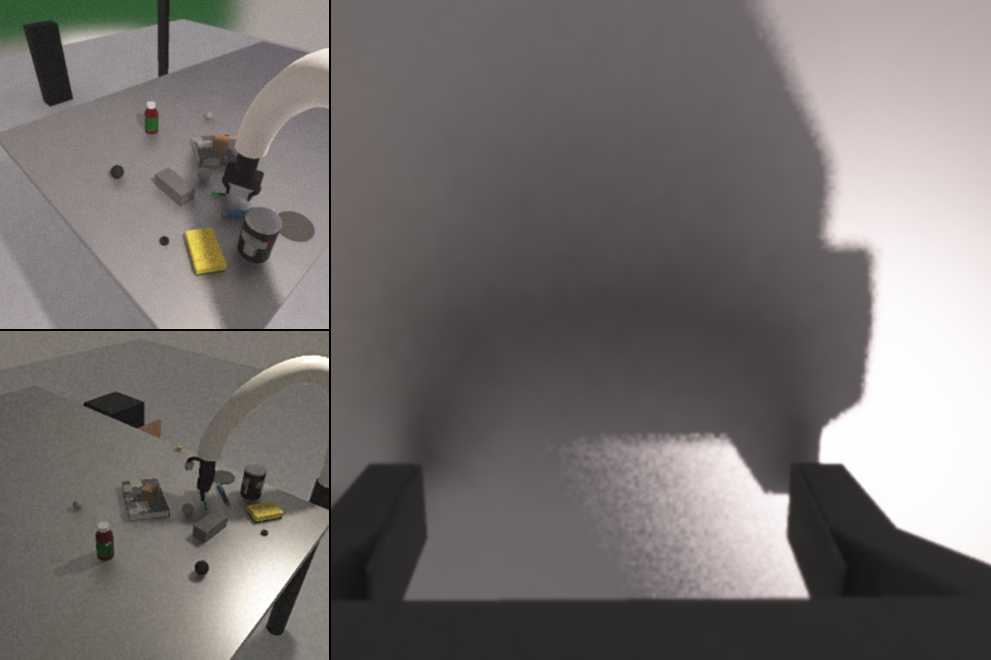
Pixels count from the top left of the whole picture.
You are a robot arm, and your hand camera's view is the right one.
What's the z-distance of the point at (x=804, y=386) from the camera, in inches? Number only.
4.6
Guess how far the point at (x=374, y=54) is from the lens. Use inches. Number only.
3.9
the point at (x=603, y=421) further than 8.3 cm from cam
Yes.
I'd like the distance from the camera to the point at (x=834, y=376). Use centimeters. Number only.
11.6
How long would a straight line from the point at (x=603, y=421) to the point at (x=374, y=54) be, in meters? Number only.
0.058
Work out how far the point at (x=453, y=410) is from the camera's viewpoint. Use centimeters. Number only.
11.5
